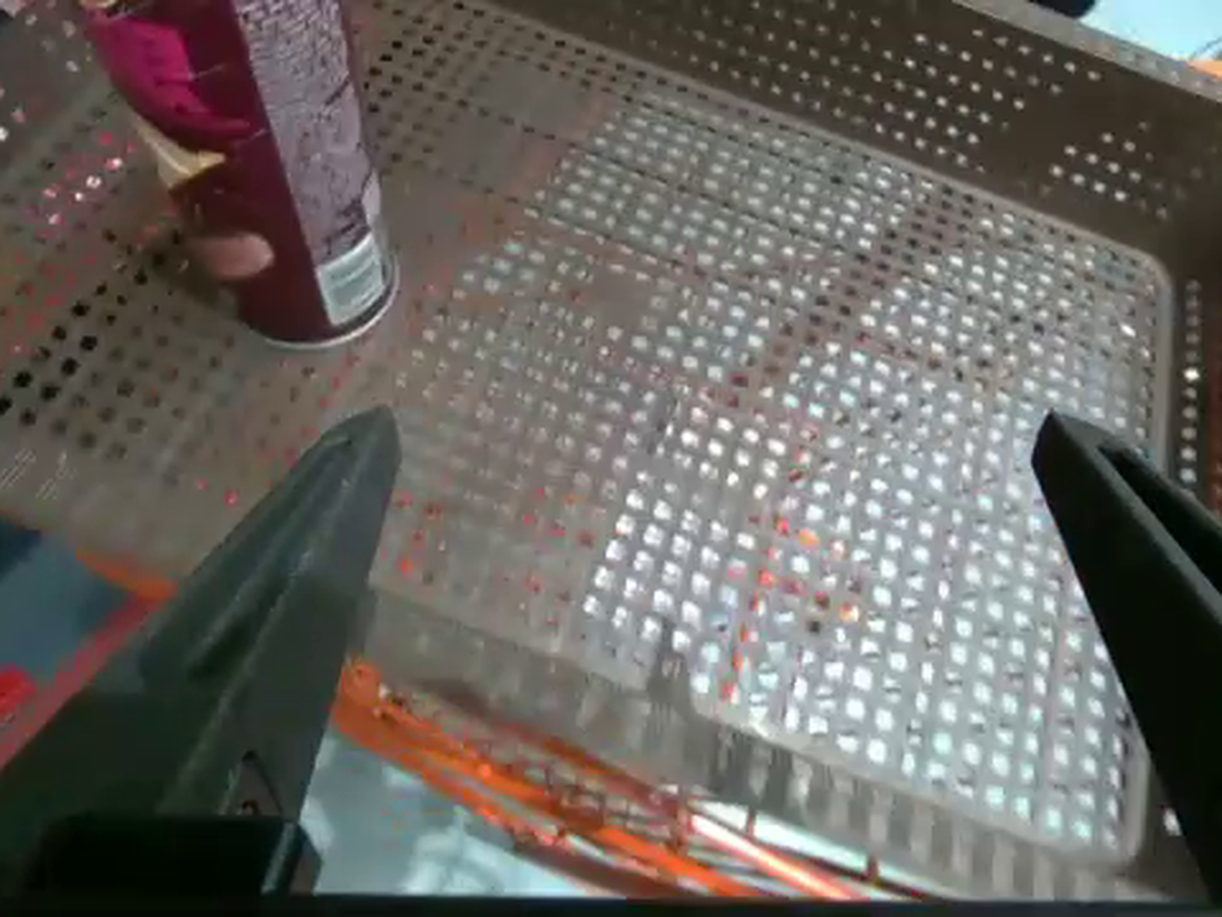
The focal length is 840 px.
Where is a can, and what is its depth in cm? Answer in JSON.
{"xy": [227, 67], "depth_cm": 21.2}
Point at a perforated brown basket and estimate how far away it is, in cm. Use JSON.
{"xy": [810, 233], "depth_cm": 40.0}
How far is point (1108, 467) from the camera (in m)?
0.107
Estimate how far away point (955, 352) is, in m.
0.385
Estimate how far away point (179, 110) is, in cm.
22.2
